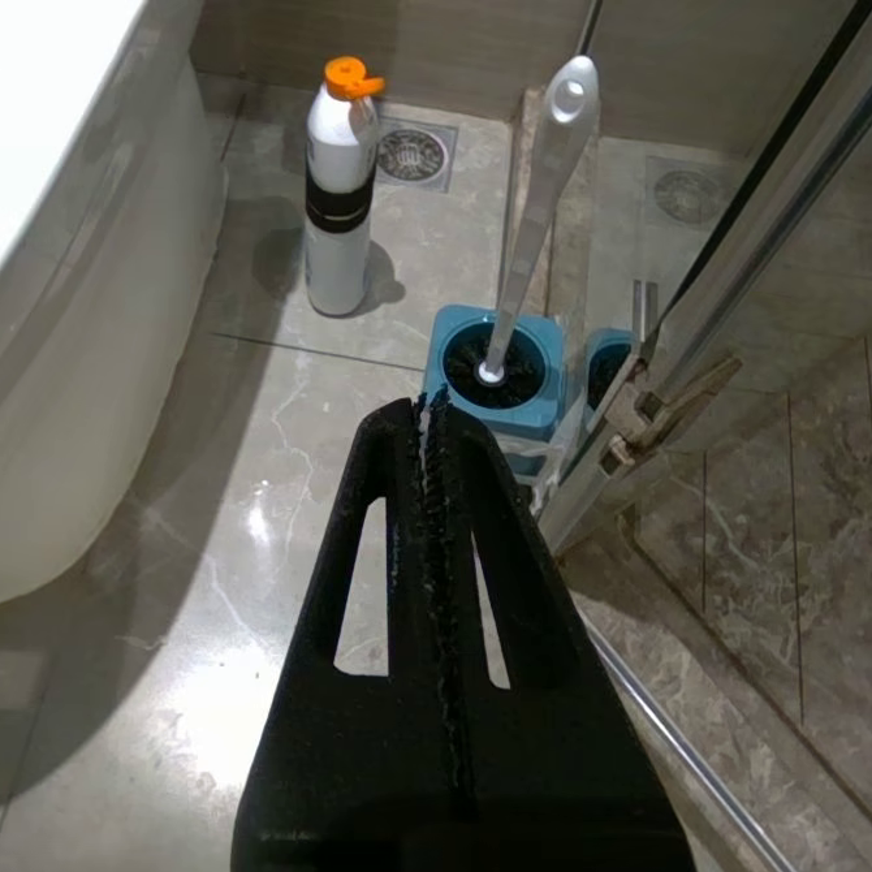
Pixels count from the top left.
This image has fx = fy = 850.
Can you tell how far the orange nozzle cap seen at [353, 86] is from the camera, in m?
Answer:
0.629 m.
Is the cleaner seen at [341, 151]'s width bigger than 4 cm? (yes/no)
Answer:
Yes.
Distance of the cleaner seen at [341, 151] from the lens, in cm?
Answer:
67.0 cm.
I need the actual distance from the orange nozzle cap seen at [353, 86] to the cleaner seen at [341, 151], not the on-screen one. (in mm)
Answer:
54 mm.
